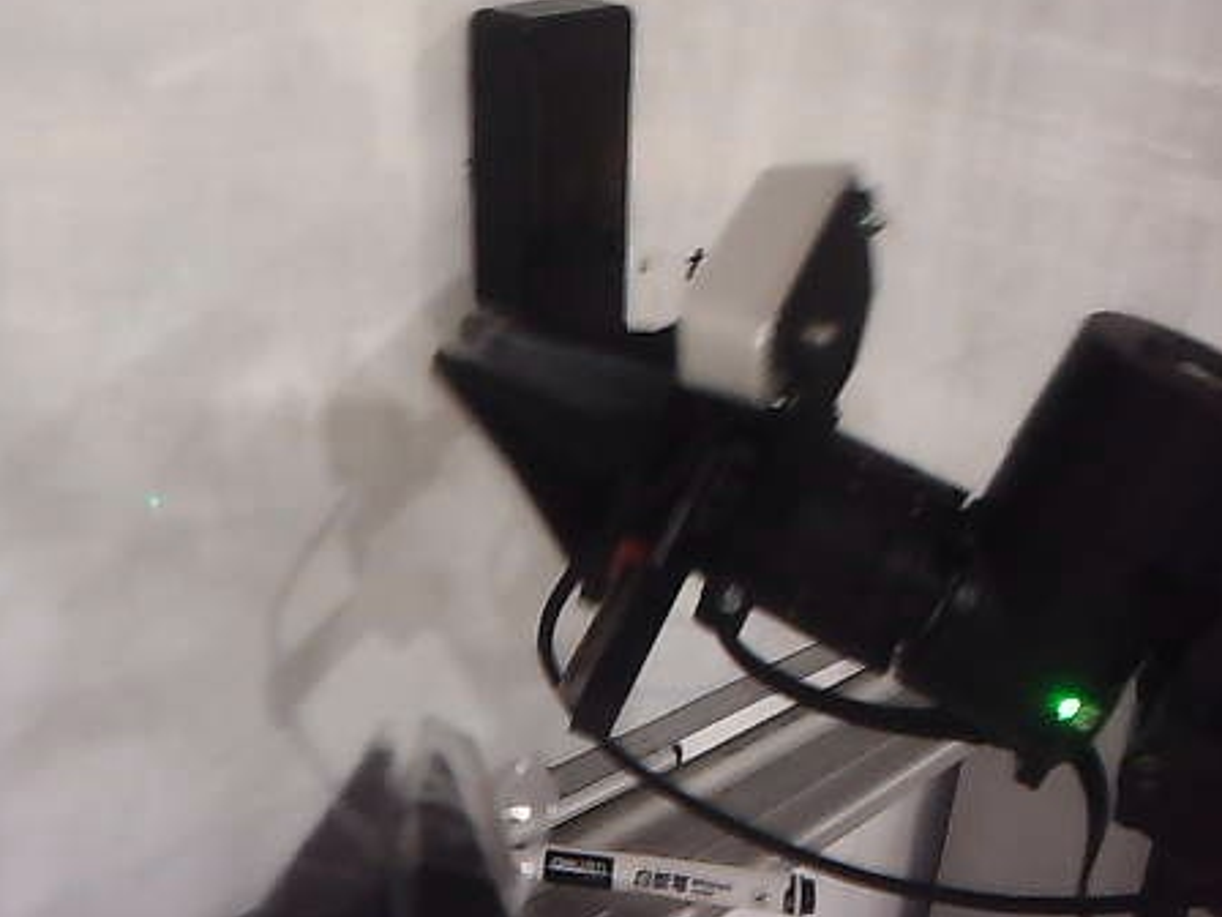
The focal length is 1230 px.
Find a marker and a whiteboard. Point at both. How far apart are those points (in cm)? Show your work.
Marker: at (593, 869), depth ≈ 52.3 cm
Whiteboard: at (66, 508), depth ≈ 36.1 cm
Difference in the image plane ≈ 24.2 cm
Depth difference = 52.3 − 36.1 = 16.2 cm
Total distance = √(difference in the image plane² + depth difference²) = √(24.2² + 16.2²) = 29.1 cm
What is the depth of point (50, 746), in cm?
38.1
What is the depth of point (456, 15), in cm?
39.6
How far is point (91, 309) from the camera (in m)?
0.347
